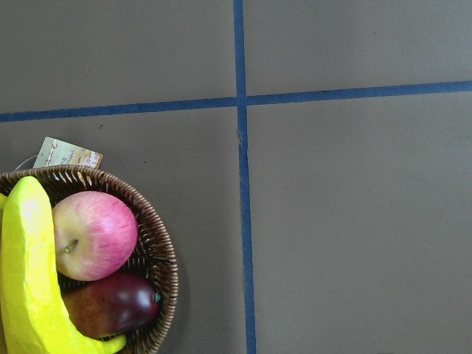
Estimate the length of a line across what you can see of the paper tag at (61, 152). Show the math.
Physical size ≈ 6.8 cm
Edges: (39, 152), (98, 153)
Size in pixels = √((98 − 39)² + (153 − 152)²) = 59 px
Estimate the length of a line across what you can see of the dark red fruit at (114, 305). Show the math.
Physical size ≈ 5.5 cm
Edges: (104, 279), (126, 333)
Size in pixels = √((126 − 104)² + (333 − 279)²) = 58 px
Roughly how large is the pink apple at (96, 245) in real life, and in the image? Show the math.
Physical size ≈ 8.0 cm
Edges: (93, 191), (99, 279)
Size in pixels = √((99 − 93)² + (279 − 191)²) = 88 px
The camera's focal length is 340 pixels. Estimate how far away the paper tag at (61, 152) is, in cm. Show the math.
Depth = focal length × physical size ÷ size in pixels = 340 × 6.8 ÷ 59 = 39.2 cm
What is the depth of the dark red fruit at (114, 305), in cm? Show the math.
Depth = focal length × physical size ÷ size in pixels = 340 × 5.5 ÷ 58 = 32.2 cm
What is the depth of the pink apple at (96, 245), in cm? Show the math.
Depth = focal length × physical size ÷ size in pixels = 340 × 8.0 ÷ 88 = 30.9 cm
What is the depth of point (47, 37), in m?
0.39
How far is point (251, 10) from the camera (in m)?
0.36
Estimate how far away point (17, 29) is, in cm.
39.4
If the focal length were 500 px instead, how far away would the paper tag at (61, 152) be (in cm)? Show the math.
Depth = focal length × physical size ÷ size in pixels = 500 × 6.8 ÷ 59 = 57.6 cm
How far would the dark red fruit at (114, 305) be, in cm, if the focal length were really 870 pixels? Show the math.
Depth = focal length × physical size ÷ size in pixels = 870 × 5.5 ÷ 58 = 82.5 cm
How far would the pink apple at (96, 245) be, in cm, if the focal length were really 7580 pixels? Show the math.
Depth = focal length × physical size ÷ size in pixels = 7580 × 8.0 ÷ 88 = 689.1 cm
